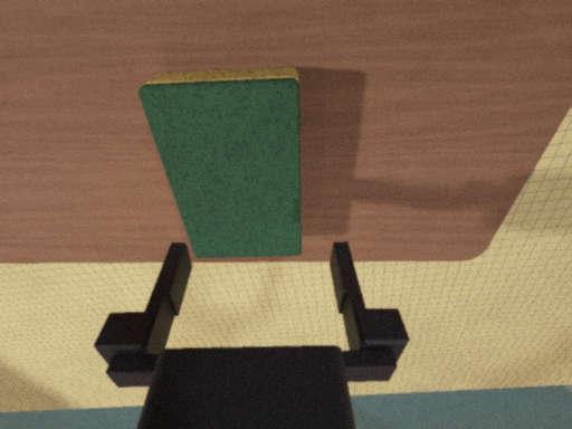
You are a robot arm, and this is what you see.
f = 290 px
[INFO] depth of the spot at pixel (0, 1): 13 centimetres
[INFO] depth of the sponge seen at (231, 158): 15 centimetres
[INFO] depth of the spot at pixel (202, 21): 13 centimetres
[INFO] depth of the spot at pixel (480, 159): 18 centimetres
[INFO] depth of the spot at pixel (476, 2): 13 centimetres
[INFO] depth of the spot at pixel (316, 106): 16 centimetres
